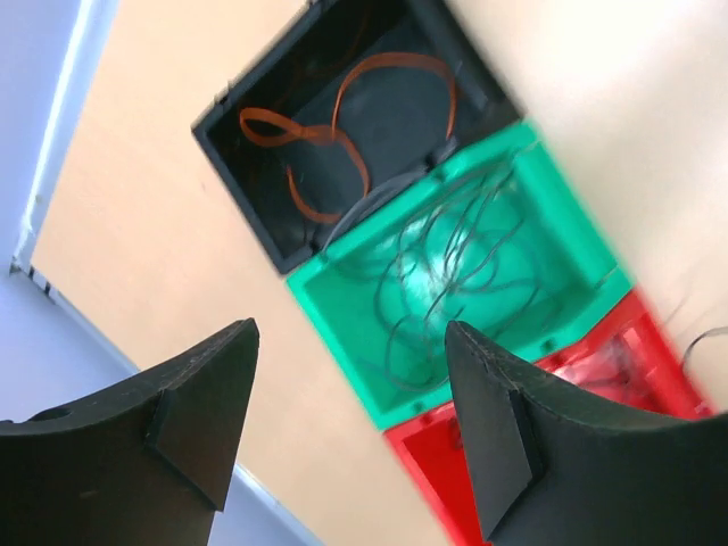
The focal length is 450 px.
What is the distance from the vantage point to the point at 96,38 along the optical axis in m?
0.41

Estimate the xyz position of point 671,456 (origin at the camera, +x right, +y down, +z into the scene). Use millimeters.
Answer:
(30, 18, 44)

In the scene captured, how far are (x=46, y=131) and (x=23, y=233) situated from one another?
0.13m

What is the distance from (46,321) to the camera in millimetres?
525

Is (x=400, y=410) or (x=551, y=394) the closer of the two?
(x=551, y=394)

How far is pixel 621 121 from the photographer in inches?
10.98

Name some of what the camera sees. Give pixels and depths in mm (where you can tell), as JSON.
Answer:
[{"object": "green bin", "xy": [455, 274], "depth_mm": 332}, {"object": "black bin", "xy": [342, 126], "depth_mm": 340}, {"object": "red bin", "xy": [603, 388]}]

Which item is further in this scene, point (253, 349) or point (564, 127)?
point (564, 127)

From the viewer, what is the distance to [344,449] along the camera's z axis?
0.40 metres

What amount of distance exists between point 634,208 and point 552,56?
4.41 inches

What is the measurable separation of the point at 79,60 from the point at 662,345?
1.797 ft

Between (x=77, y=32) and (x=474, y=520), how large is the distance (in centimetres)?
54.2

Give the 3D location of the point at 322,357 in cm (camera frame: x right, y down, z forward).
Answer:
(-3.9, 6.9, 39.3)

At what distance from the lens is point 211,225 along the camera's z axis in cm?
40.7

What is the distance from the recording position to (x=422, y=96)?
0.32 metres

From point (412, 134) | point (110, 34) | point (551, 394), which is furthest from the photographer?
point (110, 34)

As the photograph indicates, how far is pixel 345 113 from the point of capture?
338mm

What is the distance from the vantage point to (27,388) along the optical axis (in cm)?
45.1
